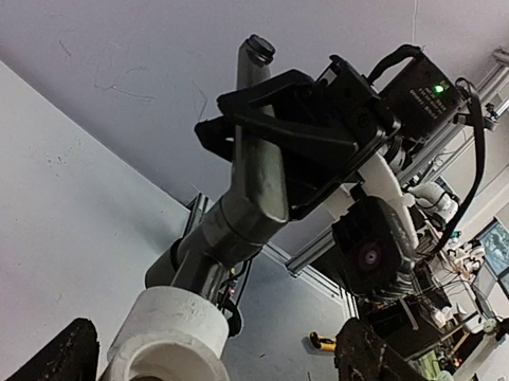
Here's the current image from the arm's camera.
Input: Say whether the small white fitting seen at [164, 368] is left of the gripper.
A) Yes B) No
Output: A
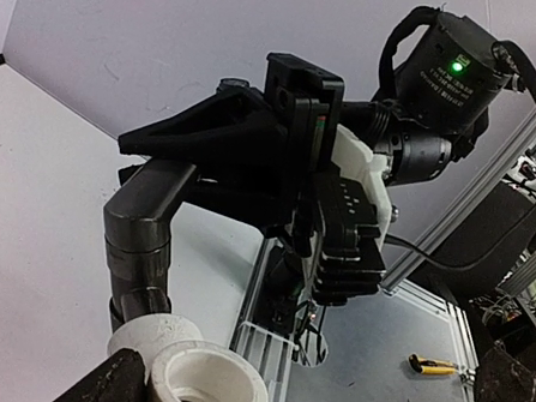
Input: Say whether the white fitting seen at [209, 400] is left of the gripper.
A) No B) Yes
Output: B
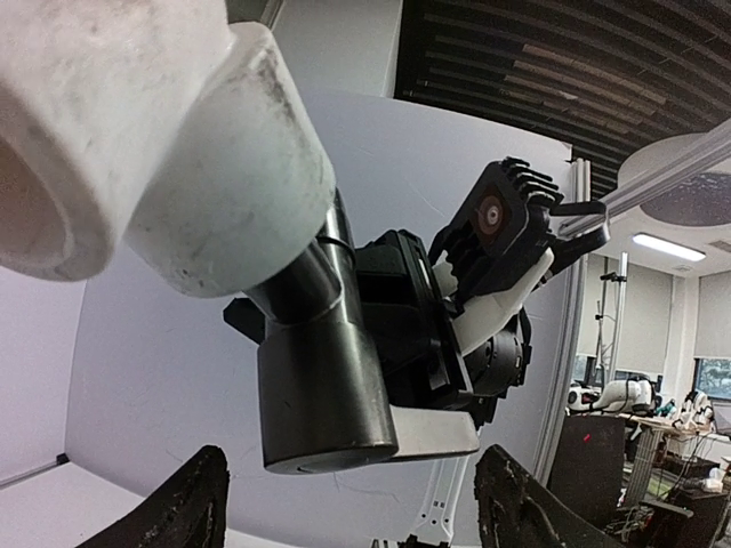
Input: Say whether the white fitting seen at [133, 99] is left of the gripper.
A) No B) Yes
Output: B
